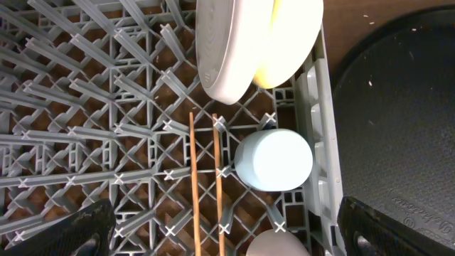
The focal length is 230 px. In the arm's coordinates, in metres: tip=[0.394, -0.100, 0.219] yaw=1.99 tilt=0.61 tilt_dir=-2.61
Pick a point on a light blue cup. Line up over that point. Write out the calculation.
Light blue cup: pixel (274, 156)
Spot straight below the gripper: (239, 179)
Gap right in the image ≈ 0.034 m
Gap up in the image ≈ 0.027 m
Image right, in the arm's axes = (cos(yaw), sin(yaw)) = (cos(1.99), sin(1.99)) = (-0.407, 0.913)
Image up, in the arm's axes = (-sin(yaw), cos(yaw)) = (-0.913, -0.407)
Move = gap right × image right + gap up × image up = 0.034 × (-0.407, 0.913) + 0.027 × (-0.913, -0.407) = (-0.038, 0.020) m
Target = tip + move = (0.394, -0.100) + (-0.038, 0.020) = (0.356, -0.080) m
Length of the move = √((-0.038)² + 0.020²) = 0.043 m
Lined up before moving (within 0.02 m)? 0.043 ≥ 0.02, so no
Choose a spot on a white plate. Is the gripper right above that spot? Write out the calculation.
White plate: pixel (232, 20)
Spot straight below the gripper: (239, 179)
Gap right in the image ≈ -0.001 m
Gap up in the image ≈ 0.122 m
Image right, in the arm's axes = (cos(yaw), sin(yaw)) = (cos(1.99), sin(1.99)) = (-0.407, 0.913)
Image up, in the arm's axes = (-sin(yaw), cos(yaw)) = (-0.913, -0.407)
Move = gap right × image right + gap up × image up = -0.001 × (-0.407, 0.913) + 0.122 × (-0.913, -0.407) = (-0.111, -0.051) m
Target = tip + move = (0.394, -0.100) + (-0.111, -0.051) = (0.283, -0.151) m
Length of the move = √((-0.111)² + (-0.051)²) = 0.122 m
Lined up (within 0.02 m)? 0.122 ≥ 0.02, so no
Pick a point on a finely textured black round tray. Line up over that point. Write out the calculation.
Finely textured black round tray: pixel (394, 92)
Spot straight below the gripper: (239, 179)
Gap right in the image ≈ 0.210 m
Gap up in the image ≈ 0.118 m
Image right, in the arm's axes = (cos(yaw), sin(yaw)) = (cos(1.99), sin(1.99)) = (-0.407, 0.913)
Image up, in the arm's axes = (-sin(yaw), cos(yaw)) = (-0.913, -0.407)
Move = gap right × image right + gap up × image up = 0.210 × (-0.407, 0.913) + 0.118 × (-0.913, -0.407) = (-0.193, 0.144) m
Target = tip + move = (0.394, -0.100) + (-0.193, 0.144) = (0.201, 0.044) m
Length of the move = √((-0.193)² + 0.144²) = 0.241 m
Lined up before moving (within 0.02 m)? 0.241 ≥ 0.02, so no
